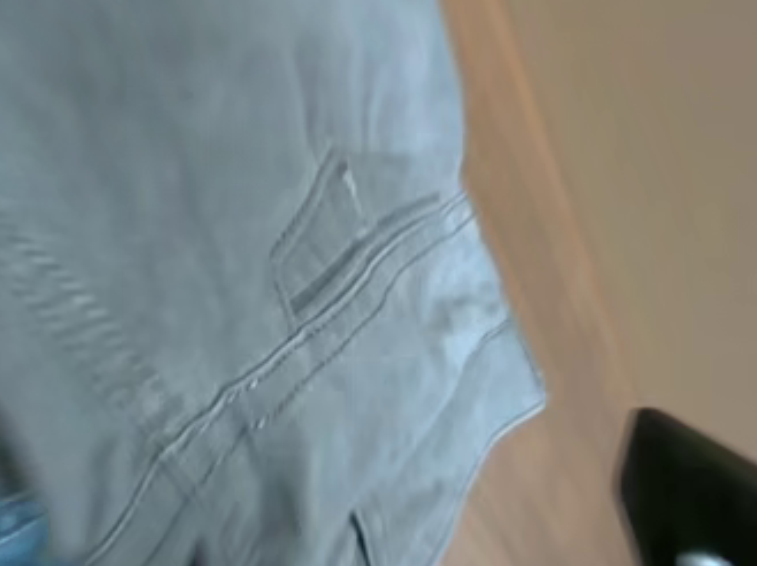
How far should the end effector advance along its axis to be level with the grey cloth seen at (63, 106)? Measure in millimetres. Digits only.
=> 165
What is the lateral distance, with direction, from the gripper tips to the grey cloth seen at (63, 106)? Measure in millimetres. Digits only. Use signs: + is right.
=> -69
